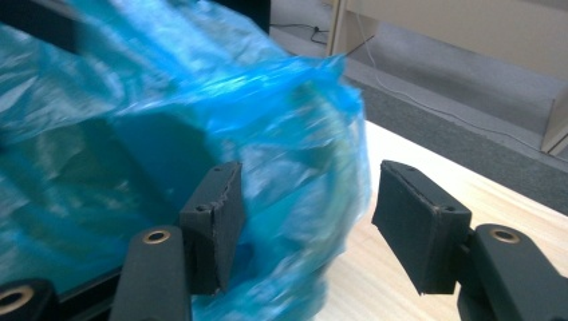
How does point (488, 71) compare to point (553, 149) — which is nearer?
point (553, 149)

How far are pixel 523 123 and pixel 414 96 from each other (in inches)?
21.74

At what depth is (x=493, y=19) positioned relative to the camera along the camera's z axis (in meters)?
1.224

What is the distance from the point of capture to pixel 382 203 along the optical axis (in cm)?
9.4

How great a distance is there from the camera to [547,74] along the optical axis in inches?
47.76

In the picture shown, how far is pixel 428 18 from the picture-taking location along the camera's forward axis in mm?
1377

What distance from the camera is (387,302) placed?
288mm

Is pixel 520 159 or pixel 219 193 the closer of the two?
pixel 219 193

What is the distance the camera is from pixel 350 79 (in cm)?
169.6

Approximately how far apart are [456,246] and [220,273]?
5.8 centimetres

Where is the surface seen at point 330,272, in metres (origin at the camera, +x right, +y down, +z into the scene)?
(0.049, 0.118, 0.306)

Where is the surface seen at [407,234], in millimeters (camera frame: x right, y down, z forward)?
(34, 20, 79)

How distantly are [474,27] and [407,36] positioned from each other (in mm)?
859

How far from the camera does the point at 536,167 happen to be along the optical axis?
129.5 centimetres

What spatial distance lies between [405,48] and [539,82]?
0.810m

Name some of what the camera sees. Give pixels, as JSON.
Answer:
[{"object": "bag", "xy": [166, 161]}]

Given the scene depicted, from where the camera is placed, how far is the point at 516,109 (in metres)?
1.583

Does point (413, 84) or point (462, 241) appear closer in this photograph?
point (462, 241)
